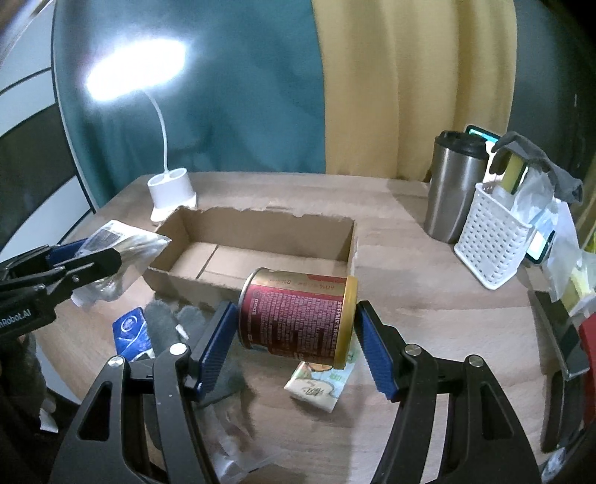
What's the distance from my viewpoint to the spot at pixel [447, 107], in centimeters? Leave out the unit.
36.5

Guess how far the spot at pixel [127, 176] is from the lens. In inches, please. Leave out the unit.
23.7

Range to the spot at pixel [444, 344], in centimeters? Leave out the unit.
19.9

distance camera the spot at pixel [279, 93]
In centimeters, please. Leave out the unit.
40.1

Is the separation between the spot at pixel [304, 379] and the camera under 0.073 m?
no

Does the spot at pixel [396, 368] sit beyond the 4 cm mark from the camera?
yes

